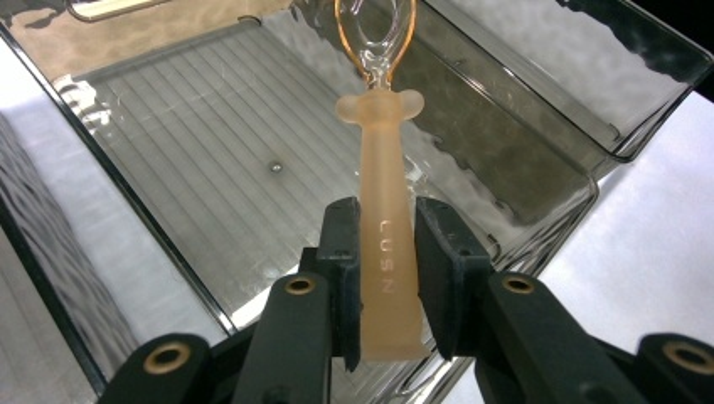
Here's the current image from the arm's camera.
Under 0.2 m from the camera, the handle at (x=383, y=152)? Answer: yes
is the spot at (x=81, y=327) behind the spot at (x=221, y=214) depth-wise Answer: no
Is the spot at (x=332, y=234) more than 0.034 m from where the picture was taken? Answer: yes
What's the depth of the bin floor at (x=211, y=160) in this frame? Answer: Depth: 0.214 m.
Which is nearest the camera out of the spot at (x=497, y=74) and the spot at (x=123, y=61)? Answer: The closer one is the spot at (x=497, y=74).
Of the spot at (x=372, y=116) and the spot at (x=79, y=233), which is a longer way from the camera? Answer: The spot at (x=79, y=233) is deeper.
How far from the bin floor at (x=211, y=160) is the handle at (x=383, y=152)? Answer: Around 0.155 m.
